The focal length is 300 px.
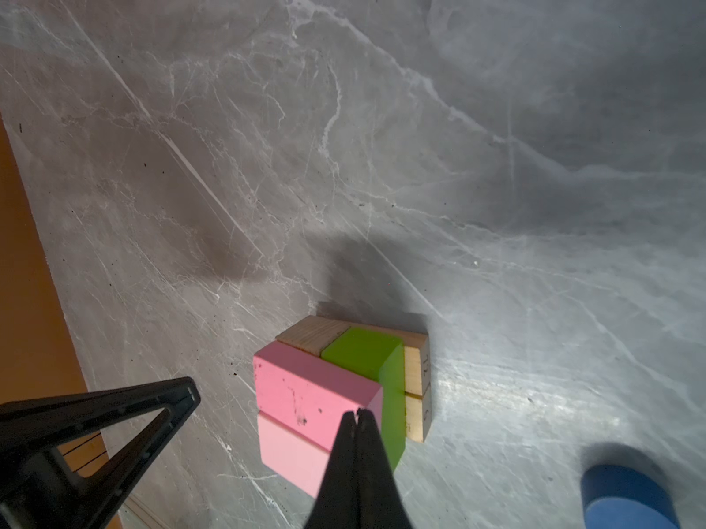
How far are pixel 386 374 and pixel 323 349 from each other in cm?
3.1

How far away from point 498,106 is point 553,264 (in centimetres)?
6.3

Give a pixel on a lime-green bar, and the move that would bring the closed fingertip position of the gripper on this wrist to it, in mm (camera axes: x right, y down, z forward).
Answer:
(369, 353), offset (7, -10, 41)

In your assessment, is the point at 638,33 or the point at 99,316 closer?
the point at 638,33

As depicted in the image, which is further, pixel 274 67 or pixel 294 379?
pixel 274 67

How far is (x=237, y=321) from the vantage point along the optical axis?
0.795 ft

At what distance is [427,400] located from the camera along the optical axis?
0.513 feet

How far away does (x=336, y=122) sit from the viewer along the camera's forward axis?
155mm

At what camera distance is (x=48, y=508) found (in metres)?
0.128

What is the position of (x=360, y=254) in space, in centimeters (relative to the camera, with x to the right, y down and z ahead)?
(0.4, -0.5, 16.6)

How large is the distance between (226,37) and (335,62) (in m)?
0.084

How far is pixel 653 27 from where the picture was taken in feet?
0.294

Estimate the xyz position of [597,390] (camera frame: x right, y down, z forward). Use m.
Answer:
(0.101, 0.048, 0.121)

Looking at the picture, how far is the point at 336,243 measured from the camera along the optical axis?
0.173 meters

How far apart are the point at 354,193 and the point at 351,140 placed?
0.025m

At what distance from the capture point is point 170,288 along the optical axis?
28.7 cm

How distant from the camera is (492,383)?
5.66 inches

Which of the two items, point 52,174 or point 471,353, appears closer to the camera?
point 471,353
